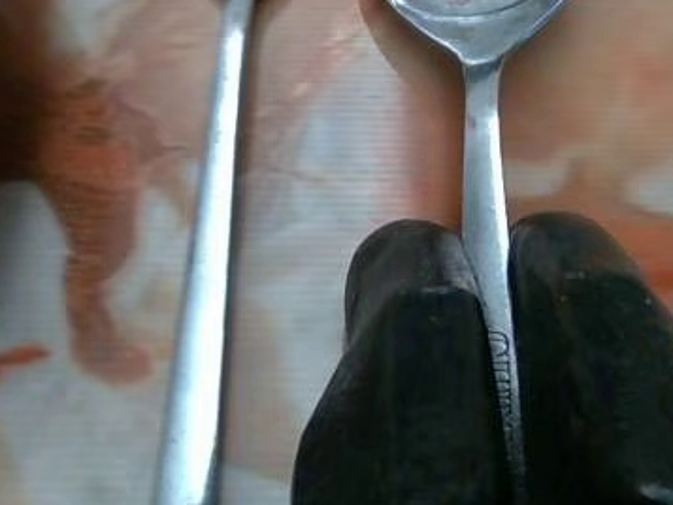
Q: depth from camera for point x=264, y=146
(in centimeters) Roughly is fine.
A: Somewhere near 11 cm.
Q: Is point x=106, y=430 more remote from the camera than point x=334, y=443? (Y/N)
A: Y.
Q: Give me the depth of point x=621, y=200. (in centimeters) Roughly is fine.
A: Its depth is about 11 cm.
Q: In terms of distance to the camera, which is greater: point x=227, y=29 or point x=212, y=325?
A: My answer is point x=227, y=29.
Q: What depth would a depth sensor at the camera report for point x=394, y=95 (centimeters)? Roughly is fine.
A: Approximately 12 cm.
